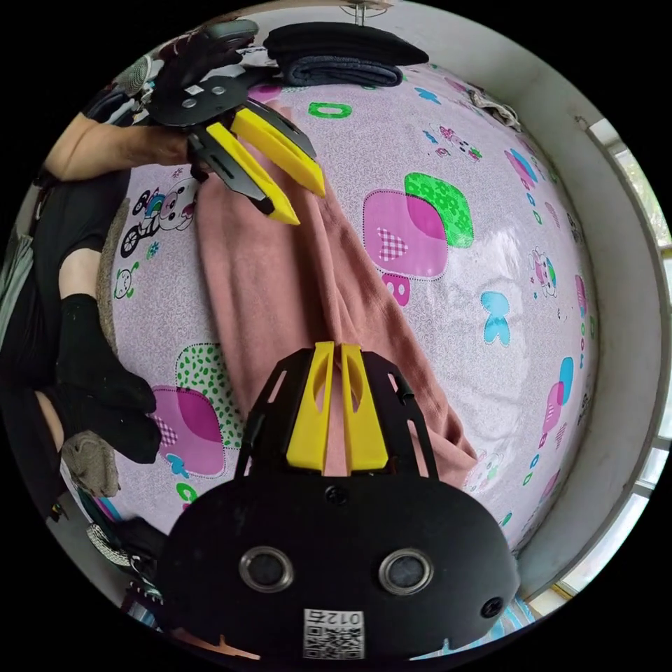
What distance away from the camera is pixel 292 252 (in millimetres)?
218

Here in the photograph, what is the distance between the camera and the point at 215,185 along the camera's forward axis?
0.663ft

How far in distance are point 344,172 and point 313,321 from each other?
242mm

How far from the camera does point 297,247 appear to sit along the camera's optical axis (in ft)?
0.714

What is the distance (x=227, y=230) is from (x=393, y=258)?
22.6 cm

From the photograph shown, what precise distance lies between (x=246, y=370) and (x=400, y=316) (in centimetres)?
20.0

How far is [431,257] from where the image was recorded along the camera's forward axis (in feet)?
0.838

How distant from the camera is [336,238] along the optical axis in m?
0.228

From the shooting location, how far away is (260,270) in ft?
0.707

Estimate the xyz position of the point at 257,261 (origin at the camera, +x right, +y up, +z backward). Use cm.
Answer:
(-9.6, 9.9, -21.5)

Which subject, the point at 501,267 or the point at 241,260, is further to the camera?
the point at 501,267

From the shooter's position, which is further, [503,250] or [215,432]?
[503,250]

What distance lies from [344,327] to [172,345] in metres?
0.237

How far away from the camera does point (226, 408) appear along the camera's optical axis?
0.742 feet

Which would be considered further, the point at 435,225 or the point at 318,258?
the point at 435,225

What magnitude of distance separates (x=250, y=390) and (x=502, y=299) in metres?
0.434

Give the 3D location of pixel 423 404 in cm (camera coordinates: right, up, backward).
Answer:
(11.4, -8.1, -23.8)

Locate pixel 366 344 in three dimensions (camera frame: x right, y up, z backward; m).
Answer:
(0.035, -0.002, -0.235)

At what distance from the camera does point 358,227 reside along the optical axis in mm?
241

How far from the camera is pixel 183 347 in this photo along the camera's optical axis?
216mm

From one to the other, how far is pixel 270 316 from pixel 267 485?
7.71 inches
